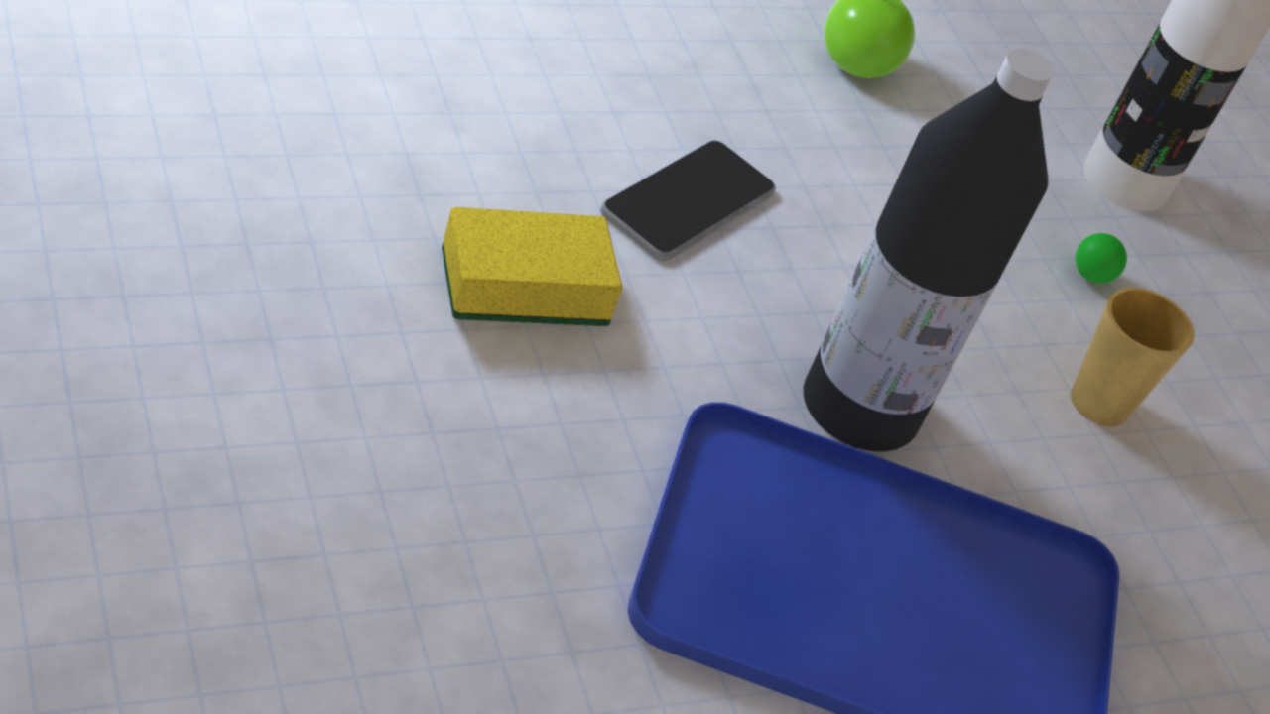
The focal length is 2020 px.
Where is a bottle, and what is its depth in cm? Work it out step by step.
Location: (933, 261)
Edge pixels: (879, 217), (999, 277)
Apparent size = sqrt((999 - 879)^2 + (277 - 217)^2) = 134 px
Physical size ≈ 8.6 cm
Depth = focal length * physical size / apparent size = 2020 * 8.6 / 134 = 129.6 cm
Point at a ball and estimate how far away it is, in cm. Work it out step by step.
Location: (1100, 258)
Edge pixels: (1075, 258), (1126, 258)
Apparent size = 1126 - 1075 = 51 px
Physical size ≈ 3.9 cm
Depth = focal length * physical size / apparent size = 2020 * 3.9 / 51 = 154.5 cm
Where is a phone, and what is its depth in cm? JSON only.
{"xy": [688, 199], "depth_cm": 152.8}
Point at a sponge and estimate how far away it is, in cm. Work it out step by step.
Location: (530, 267)
Edge pixels: (444, 262), (618, 270)
Apparent size = sqrt((618 - 444)^2 + (270 - 262)^2) = 174 px
Physical size ≈ 12.1 cm
Depth = focal length * physical size / apparent size = 2020 * 12.1 / 174 = 140.5 cm
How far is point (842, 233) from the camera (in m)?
1.560
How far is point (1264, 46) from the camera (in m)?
1.906
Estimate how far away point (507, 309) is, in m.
1.392
